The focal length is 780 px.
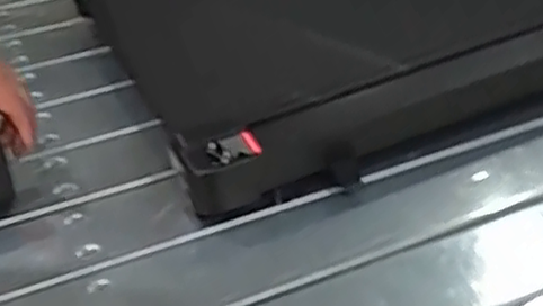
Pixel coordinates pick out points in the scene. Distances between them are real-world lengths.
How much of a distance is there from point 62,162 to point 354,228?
331 millimetres

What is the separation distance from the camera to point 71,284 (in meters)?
0.720

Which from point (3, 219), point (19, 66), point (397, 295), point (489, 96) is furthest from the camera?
point (19, 66)

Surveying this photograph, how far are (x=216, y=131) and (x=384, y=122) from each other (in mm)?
176

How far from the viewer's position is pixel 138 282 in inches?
28.09

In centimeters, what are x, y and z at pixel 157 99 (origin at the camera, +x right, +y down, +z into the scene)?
(-16.6, -7.8, 113.5)

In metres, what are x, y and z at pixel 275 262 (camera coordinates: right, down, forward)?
(0.004, 0.101, 0.724)

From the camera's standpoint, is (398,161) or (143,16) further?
(143,16)

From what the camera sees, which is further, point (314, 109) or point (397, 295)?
point (314, 109)

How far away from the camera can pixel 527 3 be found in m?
1.375

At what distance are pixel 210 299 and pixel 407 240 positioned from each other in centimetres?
19.3

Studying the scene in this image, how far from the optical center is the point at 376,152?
814 millimetres

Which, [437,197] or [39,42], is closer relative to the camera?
[437,197]

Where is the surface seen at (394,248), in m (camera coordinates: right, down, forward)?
(0.114, 0.088, 0.729)

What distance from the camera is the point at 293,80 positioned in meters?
1.246

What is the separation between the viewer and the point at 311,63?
1.254 metres

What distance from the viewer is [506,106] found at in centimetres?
87.4

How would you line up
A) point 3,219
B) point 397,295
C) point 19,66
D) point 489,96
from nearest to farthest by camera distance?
point 397,295 → point 3,219 → point 489,96 → point 19,66

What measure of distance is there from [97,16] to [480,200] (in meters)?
0.581

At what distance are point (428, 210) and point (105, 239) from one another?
31.6cm

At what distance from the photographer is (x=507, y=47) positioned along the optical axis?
89.9cm

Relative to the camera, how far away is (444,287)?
27.08 inches

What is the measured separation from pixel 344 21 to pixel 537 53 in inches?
16.90
